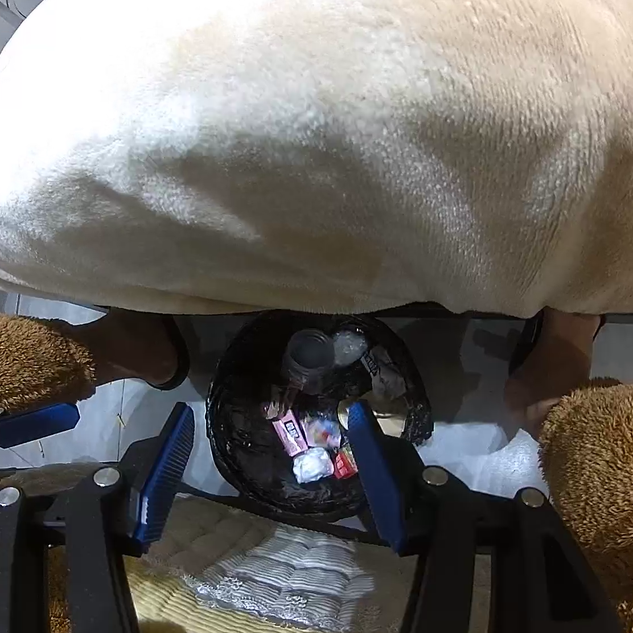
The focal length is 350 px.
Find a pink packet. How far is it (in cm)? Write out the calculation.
Position in the image: (286, 425)
Endpoints: (282, 416), (300, 453)
Size in pixels = √((300 − 282)² + (453 − 416)²) = 41 px
True size ≈ 5.9 cm
Depth = focal length × true size ÷ size in pixels = 350 × 5.9 ÷ 41 = 50.4 cm
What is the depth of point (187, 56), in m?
0.08
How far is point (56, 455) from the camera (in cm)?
76.0
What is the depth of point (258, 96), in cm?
7.3
